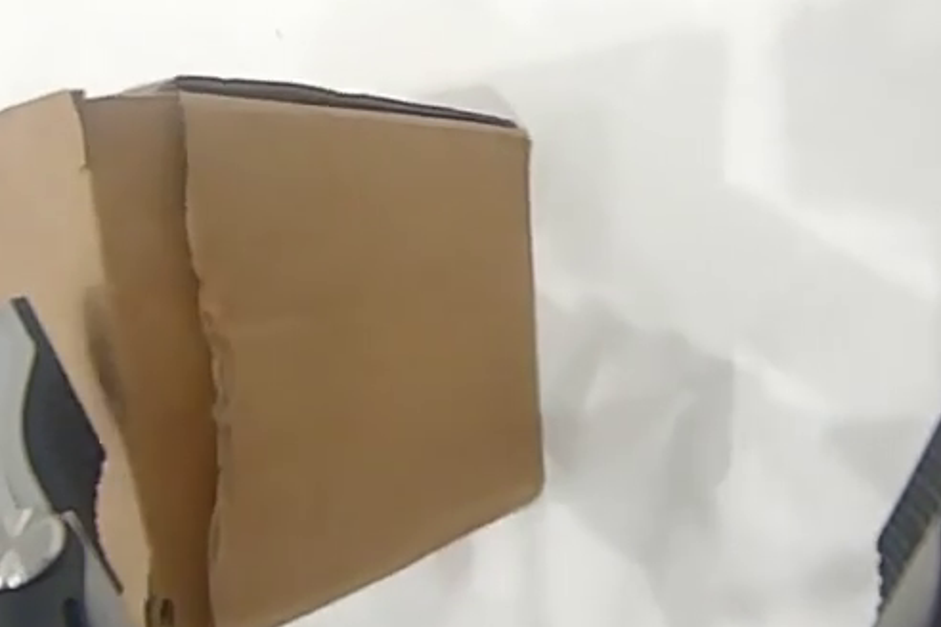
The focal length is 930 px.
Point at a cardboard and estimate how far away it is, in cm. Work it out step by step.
Pixel: (285, 293)
Edges: (218, 80), (274, 626)
Span in the image = sqrt((274 - 218)^2 + (626 - 80)^2) = 549 px
Actual span ≈ 8.0 cm
Distance from the camera = focal length * actual span / span in the image = 930 * 8.0 / 549 = 13.6 cm
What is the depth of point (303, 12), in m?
0.225
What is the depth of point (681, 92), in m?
0.165
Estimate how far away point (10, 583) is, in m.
0.079
